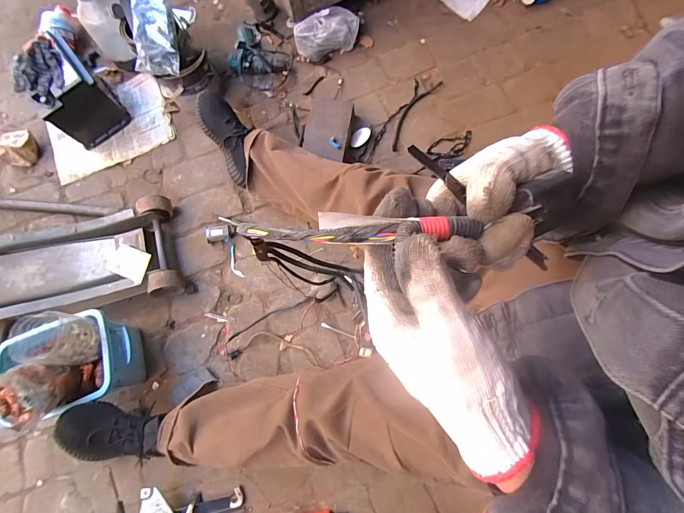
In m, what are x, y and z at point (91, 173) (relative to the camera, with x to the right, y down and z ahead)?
(-0.723, -0.239, 1.032)

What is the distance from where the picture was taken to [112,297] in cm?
88.5

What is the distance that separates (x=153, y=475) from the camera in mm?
831

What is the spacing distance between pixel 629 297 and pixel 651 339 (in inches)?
0.90

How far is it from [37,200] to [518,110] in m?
1.38

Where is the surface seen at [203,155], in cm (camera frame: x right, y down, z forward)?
(-39.6, -28.8, 102.5)

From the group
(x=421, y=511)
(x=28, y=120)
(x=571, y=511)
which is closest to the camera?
(x=571, y=511)

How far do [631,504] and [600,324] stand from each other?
0.395 ft

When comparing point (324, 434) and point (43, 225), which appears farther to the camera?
point (43, 225)

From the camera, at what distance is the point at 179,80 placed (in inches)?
36.83

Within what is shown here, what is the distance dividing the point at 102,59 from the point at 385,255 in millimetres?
1330

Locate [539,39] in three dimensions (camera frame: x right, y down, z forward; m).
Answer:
(0.588, -0.646, 1.065)

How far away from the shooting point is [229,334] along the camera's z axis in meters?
0.90

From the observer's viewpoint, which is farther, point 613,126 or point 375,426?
point 375,426

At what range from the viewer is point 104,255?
2.957 feet

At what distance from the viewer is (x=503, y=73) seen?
1.04m

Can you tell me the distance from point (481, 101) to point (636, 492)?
1.02m

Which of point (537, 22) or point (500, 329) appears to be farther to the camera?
point (537, 22)

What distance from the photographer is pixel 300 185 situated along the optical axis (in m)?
0.77

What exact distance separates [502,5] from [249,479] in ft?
4.90

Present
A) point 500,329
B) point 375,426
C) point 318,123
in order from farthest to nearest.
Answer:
point 318,123 → point 375,426 → point 500,329

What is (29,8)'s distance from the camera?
1138mm

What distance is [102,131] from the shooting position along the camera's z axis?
102.5cm
